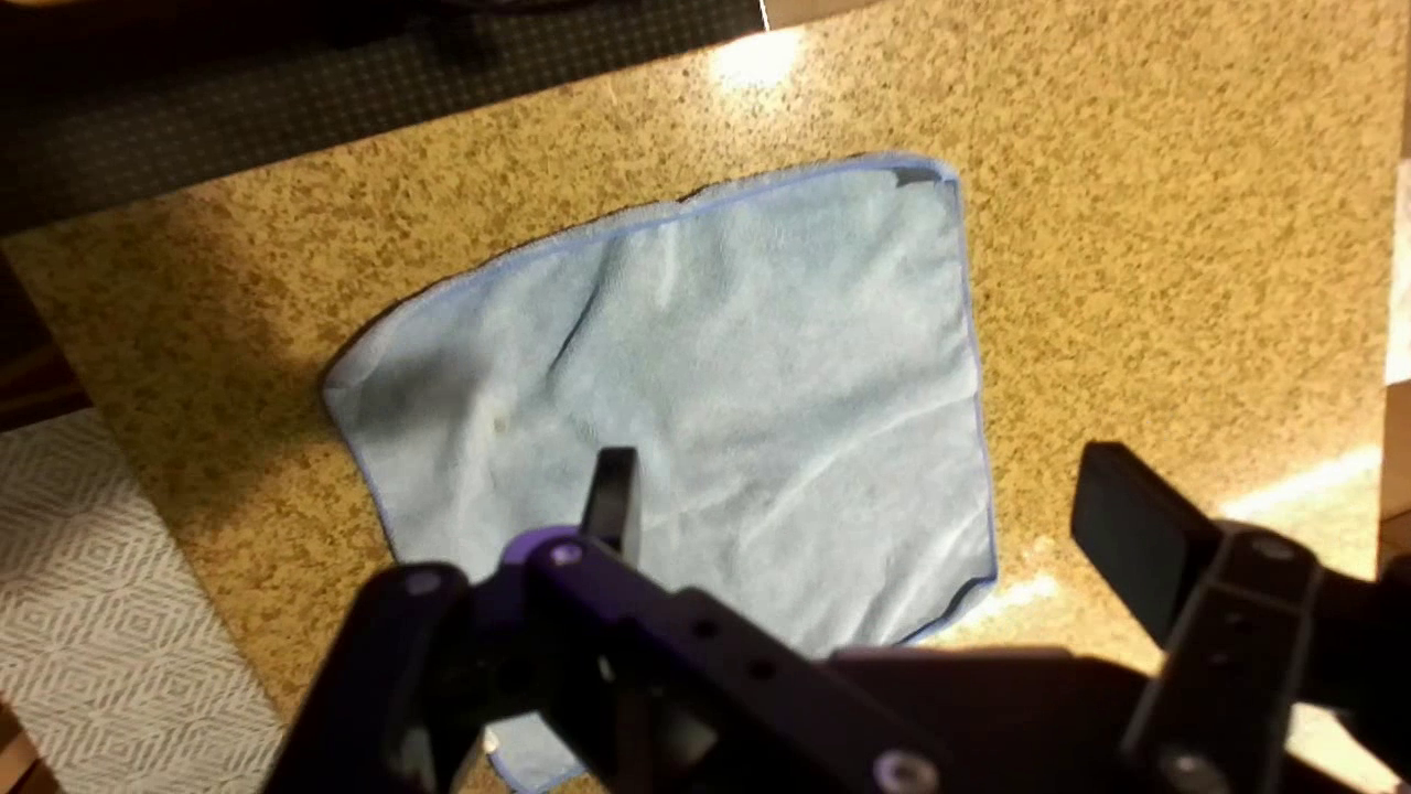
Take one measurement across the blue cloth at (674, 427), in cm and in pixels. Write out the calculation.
Actual size ≈ 39.6 cm
Opposite edges: (361, 470), (981, 387)
Apparent size = √((981 - 361)² + (470 - 387)²) = 626 px
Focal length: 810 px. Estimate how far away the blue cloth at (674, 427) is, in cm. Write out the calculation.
Distance from the camera = focal length · actual size / apparent size = 810 · 39.6 / 626 = 51.2 cm
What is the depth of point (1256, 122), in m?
0.541
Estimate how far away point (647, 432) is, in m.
0.503
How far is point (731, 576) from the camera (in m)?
0.550
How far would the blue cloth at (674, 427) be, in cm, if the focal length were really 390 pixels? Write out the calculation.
Distance from the camera = focal length · actual size / apparent size = 390 · 39.6 / 626 = 24.7 cm
